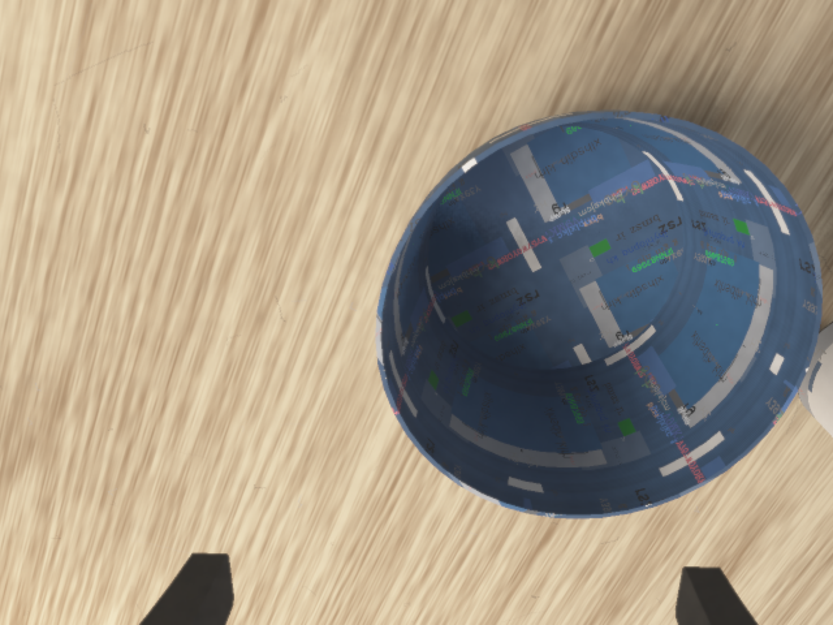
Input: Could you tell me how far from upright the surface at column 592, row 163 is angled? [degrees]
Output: 90
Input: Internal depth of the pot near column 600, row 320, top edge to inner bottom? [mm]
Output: 72
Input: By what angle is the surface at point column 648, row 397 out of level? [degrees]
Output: 78
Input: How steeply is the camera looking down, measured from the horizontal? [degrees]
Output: 67
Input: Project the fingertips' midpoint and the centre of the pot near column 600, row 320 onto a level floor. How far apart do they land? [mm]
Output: 47
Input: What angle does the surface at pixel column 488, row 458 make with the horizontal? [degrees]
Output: 82
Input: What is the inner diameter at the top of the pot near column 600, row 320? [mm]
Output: 121
